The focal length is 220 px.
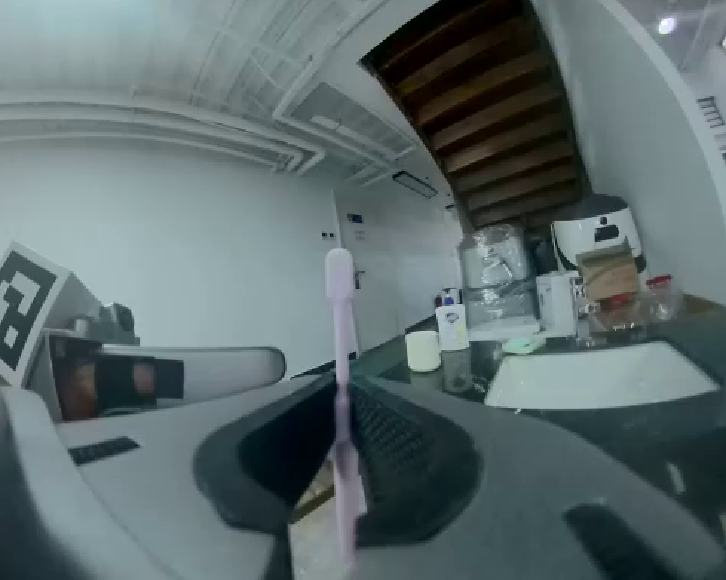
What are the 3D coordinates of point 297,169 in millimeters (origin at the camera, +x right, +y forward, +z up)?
(-762, 2338, 1399)

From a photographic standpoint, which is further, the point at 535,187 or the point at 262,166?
the point at 262,166

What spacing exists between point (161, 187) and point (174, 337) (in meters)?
1.253

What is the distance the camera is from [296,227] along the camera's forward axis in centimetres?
229.0

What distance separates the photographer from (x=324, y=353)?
2350mm

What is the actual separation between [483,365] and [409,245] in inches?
133.70

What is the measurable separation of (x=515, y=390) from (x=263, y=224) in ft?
7.385

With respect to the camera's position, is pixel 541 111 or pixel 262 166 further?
pixel 262 166

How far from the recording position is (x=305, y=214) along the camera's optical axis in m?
2.389

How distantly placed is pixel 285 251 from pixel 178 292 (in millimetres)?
1064

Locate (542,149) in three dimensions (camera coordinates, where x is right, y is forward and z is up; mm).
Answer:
(1644, 1493, 1234)

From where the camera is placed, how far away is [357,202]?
301.0 cm

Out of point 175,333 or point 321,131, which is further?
point 321,131

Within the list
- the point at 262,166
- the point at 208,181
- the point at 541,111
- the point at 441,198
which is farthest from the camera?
the point at 441,198

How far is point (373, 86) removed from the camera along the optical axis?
4.590ft

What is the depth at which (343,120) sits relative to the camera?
6.568 feet

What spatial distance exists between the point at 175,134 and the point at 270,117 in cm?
90.1

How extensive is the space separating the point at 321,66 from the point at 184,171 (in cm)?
146.5

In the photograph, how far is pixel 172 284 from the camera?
1.440 m

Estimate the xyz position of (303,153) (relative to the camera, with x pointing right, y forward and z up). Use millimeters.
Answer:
(-618, 2051, 1423)

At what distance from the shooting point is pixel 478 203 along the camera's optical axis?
219.6 centimetres

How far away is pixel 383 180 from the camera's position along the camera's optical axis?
3.539 metres

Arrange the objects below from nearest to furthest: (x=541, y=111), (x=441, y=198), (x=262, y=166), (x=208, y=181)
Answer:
(x=541, y=111)
(x=208, y=181)
(x=262, y=166)
(x=441, y=198)
